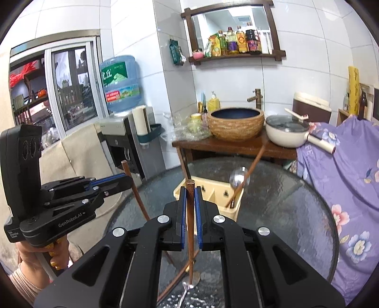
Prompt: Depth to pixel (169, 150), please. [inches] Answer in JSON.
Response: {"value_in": 44.5}

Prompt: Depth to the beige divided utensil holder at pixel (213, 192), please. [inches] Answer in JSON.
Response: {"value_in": 13.2}

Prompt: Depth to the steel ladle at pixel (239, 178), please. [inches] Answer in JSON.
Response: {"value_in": 11.8}

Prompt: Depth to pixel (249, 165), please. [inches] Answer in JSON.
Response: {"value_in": 24.6}

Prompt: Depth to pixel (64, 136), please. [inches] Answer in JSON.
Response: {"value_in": 28.8}

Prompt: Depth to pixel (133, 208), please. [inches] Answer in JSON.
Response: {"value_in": 19.2}

